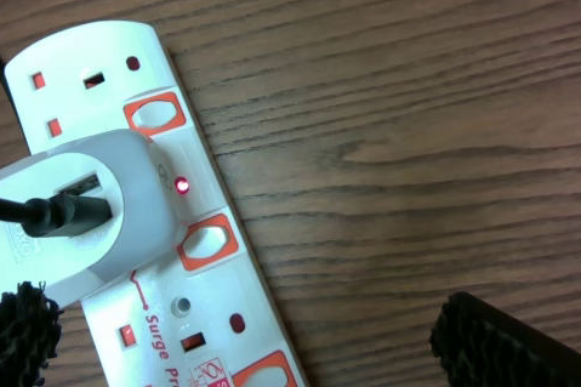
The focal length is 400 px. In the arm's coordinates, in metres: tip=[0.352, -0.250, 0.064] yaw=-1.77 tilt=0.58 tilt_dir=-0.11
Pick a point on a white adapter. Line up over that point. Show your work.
White adapter: pixel (77, 263)
Spot straight below the gripper: (263, 281)
Offset right in the picture: about -0.053 m
Offset up in the picture: about 0.009 m
Picture right, in the arm's axes = (cos(yaw), sin(yaw)) = (cos(-1.77), sin(-1.77)) = (-0.198, -0.980)
Picture up, in the arm's axes = (-sin(yaw), cos(yaw)) = (0.980, -0.198)
Move = offset right * picture right + offset up * picture up = -0.053 * (-0.198, -0.980) + 0.009 * (0.980, -0.198) = (0.019, 0.050) m
Goal = tip + move = (0.352, -0.250) + (0.019, 0.050) = (0.371, -0.200) m
Distance to move = sqrt(0.019^2 + 0.050^2) = 0.053 m
Already lined up (within 0.02 m)? 0.053 >= 0.02, so no
